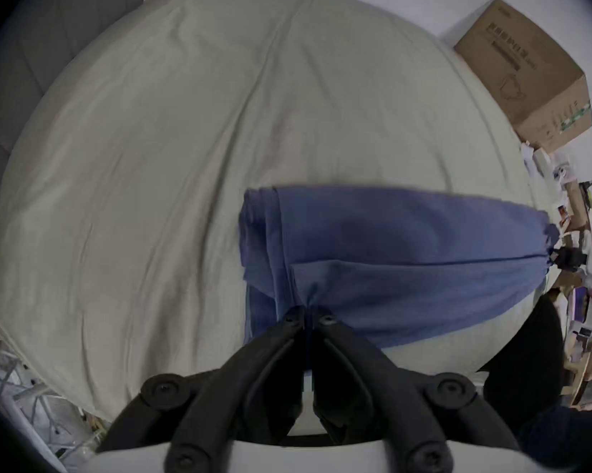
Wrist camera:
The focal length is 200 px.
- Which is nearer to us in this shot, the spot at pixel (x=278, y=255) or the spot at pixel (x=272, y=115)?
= spot at pixel (x=278, y=255)
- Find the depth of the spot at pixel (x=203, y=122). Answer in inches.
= 6.0
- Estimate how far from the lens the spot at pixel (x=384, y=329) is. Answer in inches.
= 5.9
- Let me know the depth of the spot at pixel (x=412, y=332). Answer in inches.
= 6.1
